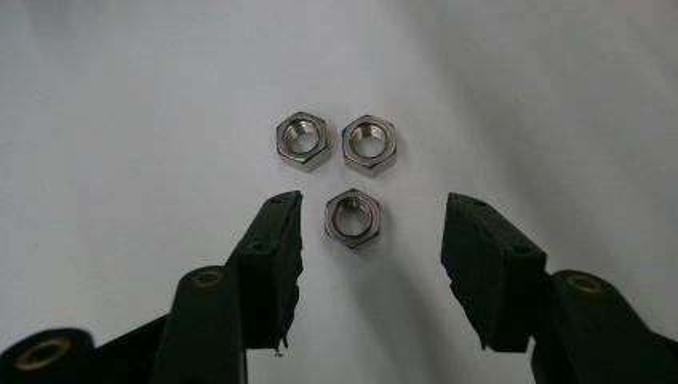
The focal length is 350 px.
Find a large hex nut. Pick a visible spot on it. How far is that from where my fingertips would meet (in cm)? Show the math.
Where the fingertips would meet: at (365, 212), depth ~ 11.2 cm
Large hex nut: at (352, 200), depth ~ 13.6 cm
Forward = object depth - fingertip depth = 13.6 - 11.2 = 2.4 cm
Right of the fingertips ~ -0.3 cm
Down from the fingertips ~ -0.3 cm
Distance = sqrt(forward**2 + right**2 + down**2) = sqrt(2.4**2 + (-0.3)**2 + (-0.3)**2) = 2.4 cm
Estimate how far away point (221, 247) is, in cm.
14.4
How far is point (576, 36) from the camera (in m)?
0.151
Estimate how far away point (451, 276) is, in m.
0.092
